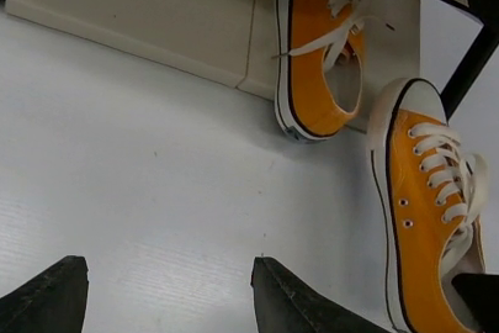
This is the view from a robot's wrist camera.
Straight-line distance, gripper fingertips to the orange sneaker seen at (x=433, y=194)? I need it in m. 0.345 m.
